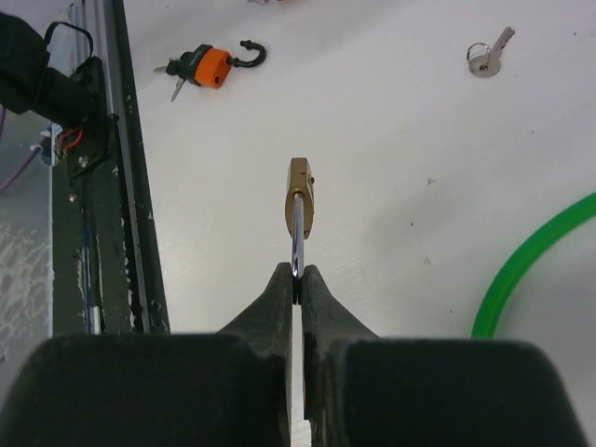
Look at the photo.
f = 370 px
[request] Taking the spot at column 148, row 290 as the reference, how far behind it is the spot at column 65, row 187 in depth (m)? Round it. Return JSON.
[reply] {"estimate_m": 0.09}
[request] quick q: the spot at column 492, row 289 under 0.5 m from the cam? Return JSON.
[reply] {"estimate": true}
[request] The spot at column 182, row 60 and the spot at column 567, row 172: which is further from the camera? Return JSON.
[reply] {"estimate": "spot at column 182, row 60"}
[request] Of the two, the spot at column 187, row 400 and the spot at column 86, row 252, which is closest to the camera? Return JSON.
[reply] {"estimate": "spot at column 187, row 400"}
[request] What distance is there between the spot at column 65, row 187 and the spot at column 187, row 400 (m)? Round it. Return JSON.
[reply] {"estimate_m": 0.55}
[request] Determine the distance from the spot at column 182, row 60 to the spot at column 86, row 252. Report lengths in m. Round it. Return JSON.
[reply] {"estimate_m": 0.25}
